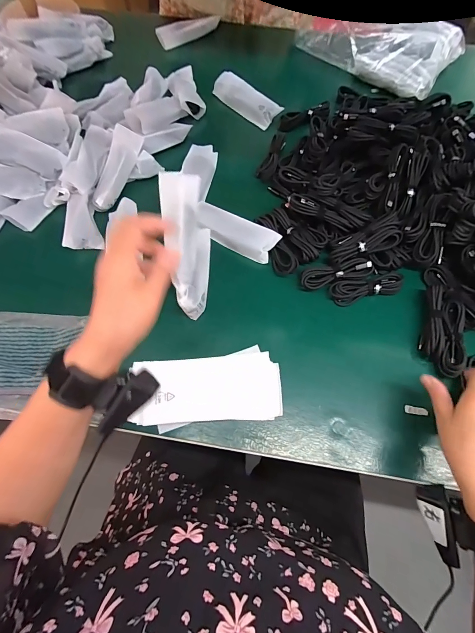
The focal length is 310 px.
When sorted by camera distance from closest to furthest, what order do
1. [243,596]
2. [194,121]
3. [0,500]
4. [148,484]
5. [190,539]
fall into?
[243,596], [190,539], [0,500], [148,484], [194,121]

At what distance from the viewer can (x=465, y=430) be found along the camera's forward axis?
30.6 cm

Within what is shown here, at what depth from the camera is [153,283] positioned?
273 mm

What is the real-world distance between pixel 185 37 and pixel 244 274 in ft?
2.01

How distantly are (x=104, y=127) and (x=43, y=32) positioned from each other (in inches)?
11.98

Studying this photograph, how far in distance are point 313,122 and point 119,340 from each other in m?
0.57

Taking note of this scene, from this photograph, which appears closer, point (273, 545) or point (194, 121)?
point (273, 545)

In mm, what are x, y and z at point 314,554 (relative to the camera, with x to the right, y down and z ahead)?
(62, 193, 248)

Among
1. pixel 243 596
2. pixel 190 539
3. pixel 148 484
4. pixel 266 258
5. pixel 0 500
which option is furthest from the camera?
pixel 266 258

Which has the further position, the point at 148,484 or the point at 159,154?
the point at 159,154

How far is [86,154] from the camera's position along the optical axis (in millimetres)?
526

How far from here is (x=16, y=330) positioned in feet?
1.43

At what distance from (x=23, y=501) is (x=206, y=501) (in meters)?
0.19

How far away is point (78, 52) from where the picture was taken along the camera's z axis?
0.67m

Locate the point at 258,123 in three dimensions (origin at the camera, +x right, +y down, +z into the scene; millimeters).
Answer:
(44, -395, 627)

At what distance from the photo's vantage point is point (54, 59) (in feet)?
2.14

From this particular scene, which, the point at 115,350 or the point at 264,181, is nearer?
the point at 115,350

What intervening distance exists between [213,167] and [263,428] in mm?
466

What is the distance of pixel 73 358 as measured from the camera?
0.26m

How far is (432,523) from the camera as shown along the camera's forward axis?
31.3 centimetres

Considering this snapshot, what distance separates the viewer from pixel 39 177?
1.694 feet

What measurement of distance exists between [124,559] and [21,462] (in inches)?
4.76

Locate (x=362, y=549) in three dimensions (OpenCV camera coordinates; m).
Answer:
(0.197, 0.366, 0.482)
